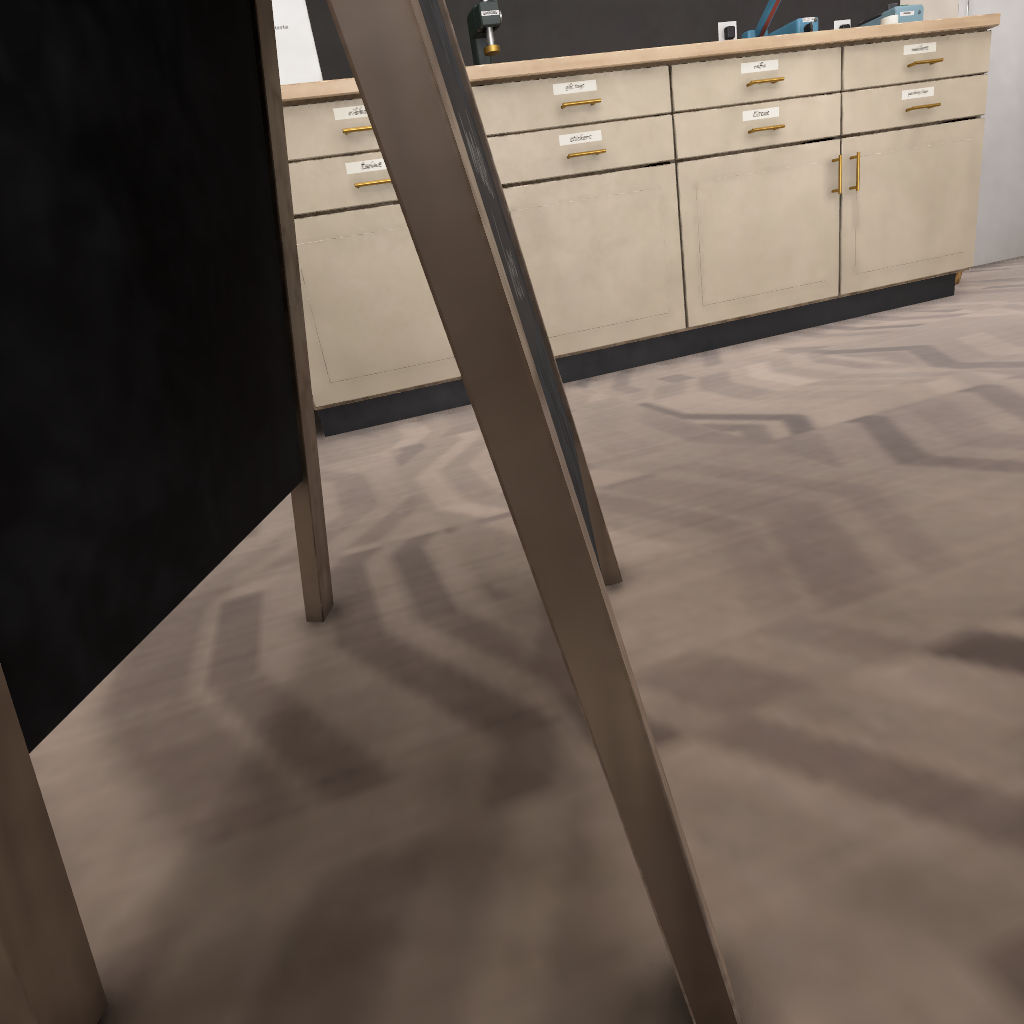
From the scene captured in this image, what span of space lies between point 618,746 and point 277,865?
0.374 m

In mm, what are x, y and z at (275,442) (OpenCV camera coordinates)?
(-258, -76, 740)

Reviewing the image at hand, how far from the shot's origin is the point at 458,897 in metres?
0.481

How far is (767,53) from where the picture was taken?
2029 mm

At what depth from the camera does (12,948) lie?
362 millimetres

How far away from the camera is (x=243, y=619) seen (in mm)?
953

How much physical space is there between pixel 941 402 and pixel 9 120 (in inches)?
59.64

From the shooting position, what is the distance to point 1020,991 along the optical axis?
37.0 cm

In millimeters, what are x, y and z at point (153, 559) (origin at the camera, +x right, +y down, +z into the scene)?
(-266, 35, 503)

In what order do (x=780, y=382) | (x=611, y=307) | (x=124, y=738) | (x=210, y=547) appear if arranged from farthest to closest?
(x=611, y=307), (x=780, y=382), (x=124, y=738), (x=210, y=547)

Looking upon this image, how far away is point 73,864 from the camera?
0.570m

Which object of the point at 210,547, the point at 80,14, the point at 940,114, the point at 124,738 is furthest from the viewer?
the point at 940,114

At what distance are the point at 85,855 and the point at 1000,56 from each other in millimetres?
4092

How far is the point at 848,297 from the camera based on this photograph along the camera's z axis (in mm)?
2427

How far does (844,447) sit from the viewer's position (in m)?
1.212

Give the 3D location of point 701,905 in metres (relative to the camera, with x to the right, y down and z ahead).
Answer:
(0.093, 0.194, 0.333)

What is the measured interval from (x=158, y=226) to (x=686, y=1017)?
62.7 cm

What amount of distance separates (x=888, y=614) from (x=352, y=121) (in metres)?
1.703

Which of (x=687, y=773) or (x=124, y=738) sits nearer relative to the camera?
(x=687, y=773)

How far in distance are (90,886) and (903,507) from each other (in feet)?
3.351

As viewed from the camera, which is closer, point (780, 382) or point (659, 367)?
point (780, 382)

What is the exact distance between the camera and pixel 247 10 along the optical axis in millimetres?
652

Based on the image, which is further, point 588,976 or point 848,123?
point 848,123
